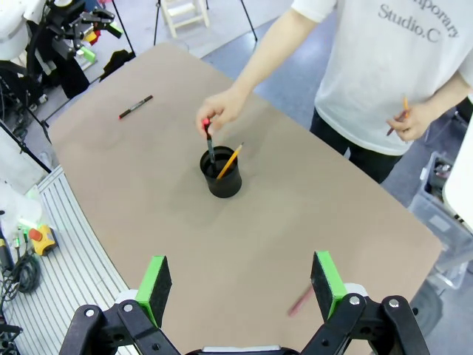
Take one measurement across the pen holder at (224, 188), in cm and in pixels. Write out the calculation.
Physical span ≈ 11.1 cm
Edges: (214, 152), (233, 195)
Span in pixels = √((233 - 214)² + (195 - 152)²) = 47 px
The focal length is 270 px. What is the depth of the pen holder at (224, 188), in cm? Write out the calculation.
Distance from the camera = focal length · physical span / span in pixels = 270 · 11.1 / 47 = 63.8 cm
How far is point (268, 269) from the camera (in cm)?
55.1
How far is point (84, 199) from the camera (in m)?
0.678
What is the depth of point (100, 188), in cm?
68.8
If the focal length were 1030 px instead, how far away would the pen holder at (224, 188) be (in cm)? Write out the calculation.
Distance from the camera = focal length · physical span / span in pixels = 1030 · 11.1 / 47 = 243.3 cm
